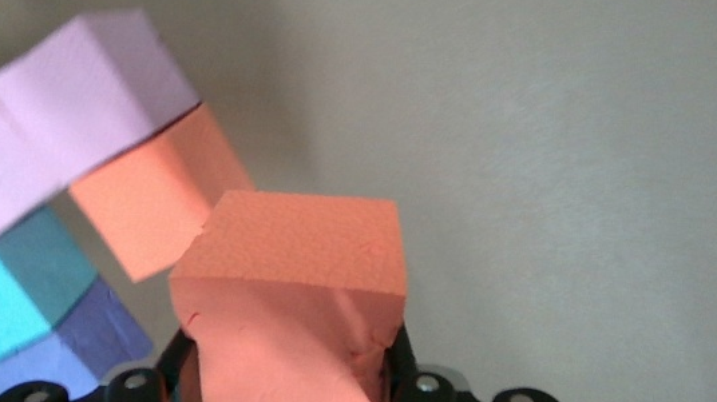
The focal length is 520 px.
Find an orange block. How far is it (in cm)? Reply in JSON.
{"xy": [150, 201], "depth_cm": 25.2}
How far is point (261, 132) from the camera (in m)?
0.301
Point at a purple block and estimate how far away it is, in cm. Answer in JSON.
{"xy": [99, 86], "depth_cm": 23.5}
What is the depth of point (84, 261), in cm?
33.7
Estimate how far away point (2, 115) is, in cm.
24.5
